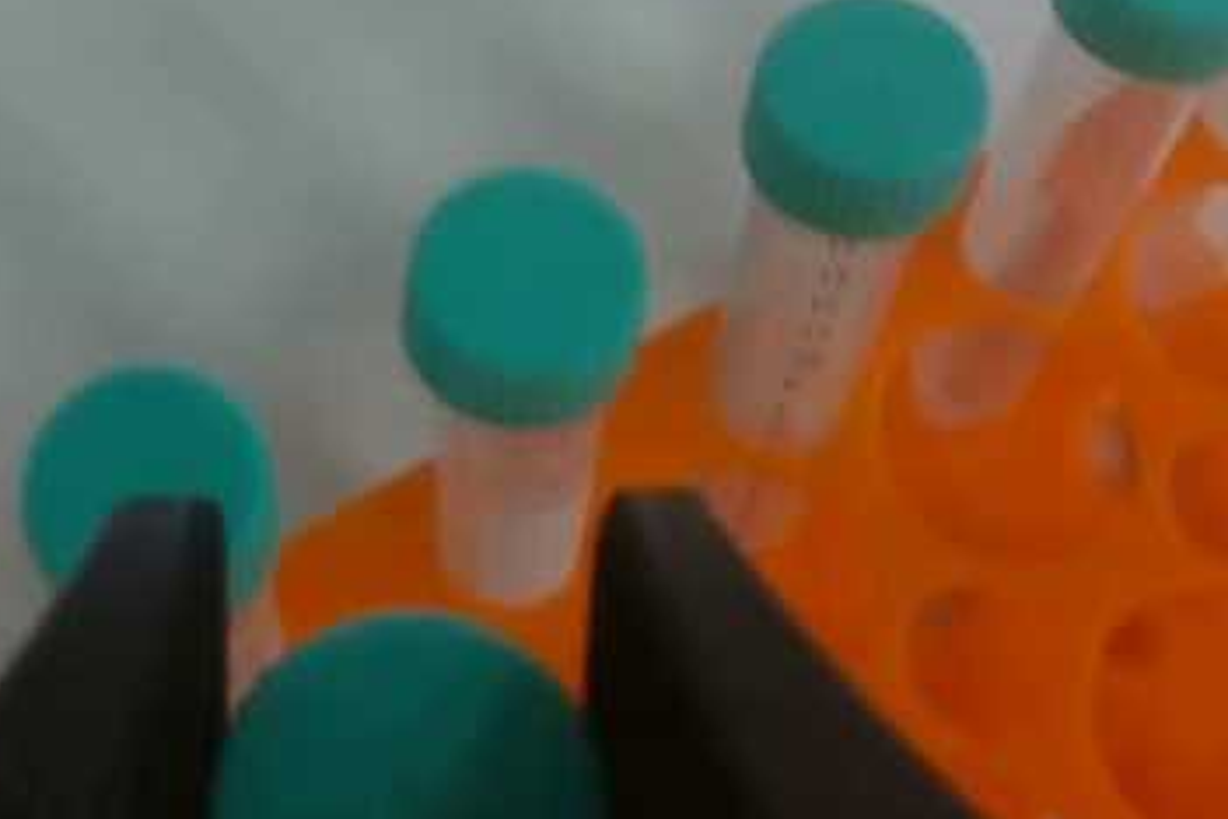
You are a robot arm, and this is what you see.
If the test tube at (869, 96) is your reference, is the teal screw cap at (526, 278) up or down in this image?
[1] up
[2] down
2

If the robot picked up the teal screw cap at (526, 278), would it need to carry it left or right to reach the test tube?
[1] right
[2] left
1

Is the teal screw cap at (526, 278) too wide for the fingers, given they open to 4 centimetres?
[1] No
[2] Yes
1

